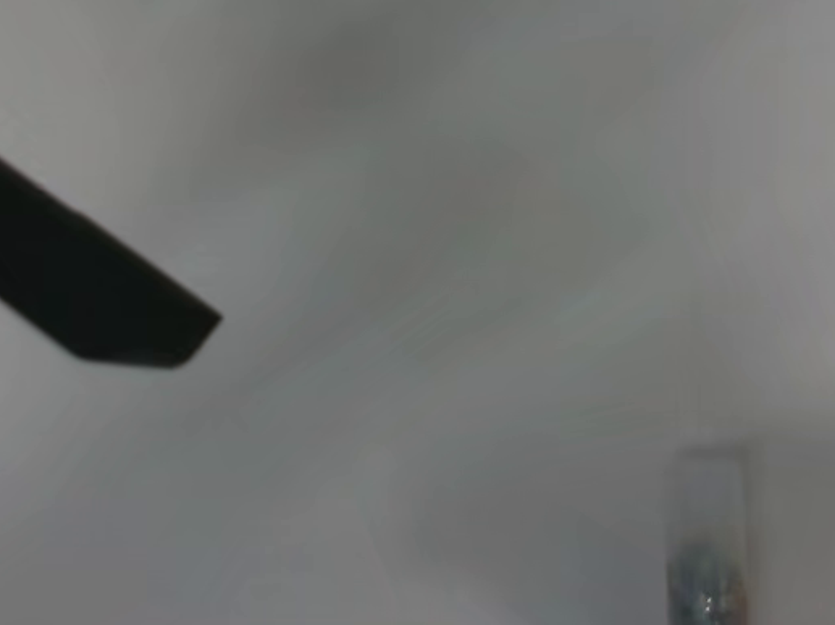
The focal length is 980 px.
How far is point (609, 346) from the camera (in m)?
0.208
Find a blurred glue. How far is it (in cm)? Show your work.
Pixel: (703, 557)
Edge pixels: (667, 552), (746, 551)
Size in the image = sqrt((746 - 667)^2 + (552 - 551)^2) = 79 px
Physical size: about 1.6 cm
Depth = focal length * physical size / size in the image = 980 * 1.6 / 79 = 19.8 cm
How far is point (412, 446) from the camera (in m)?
0.214
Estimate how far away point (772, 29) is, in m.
0.209
